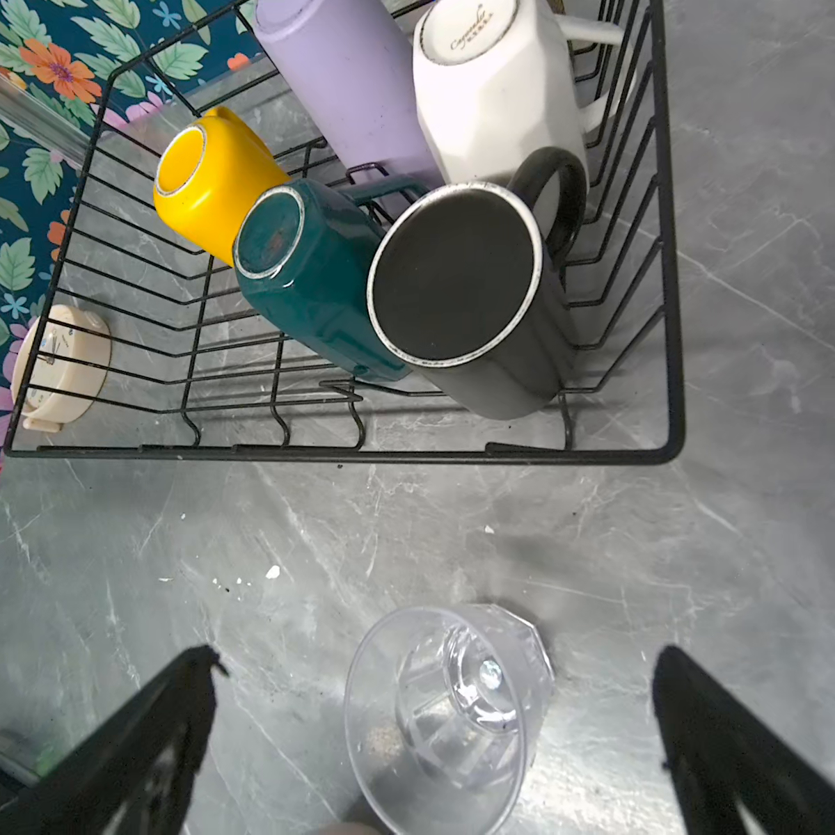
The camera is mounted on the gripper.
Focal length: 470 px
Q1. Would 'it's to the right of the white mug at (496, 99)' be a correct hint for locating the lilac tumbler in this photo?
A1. no

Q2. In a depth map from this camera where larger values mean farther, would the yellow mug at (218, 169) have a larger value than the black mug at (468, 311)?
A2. yes

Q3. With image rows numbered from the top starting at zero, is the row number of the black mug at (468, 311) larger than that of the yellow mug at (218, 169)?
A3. yes

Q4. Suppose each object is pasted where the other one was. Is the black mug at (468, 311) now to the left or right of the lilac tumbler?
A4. left

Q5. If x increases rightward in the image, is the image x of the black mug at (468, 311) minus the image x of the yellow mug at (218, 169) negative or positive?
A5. positive

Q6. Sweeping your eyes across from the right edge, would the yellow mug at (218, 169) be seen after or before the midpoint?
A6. after

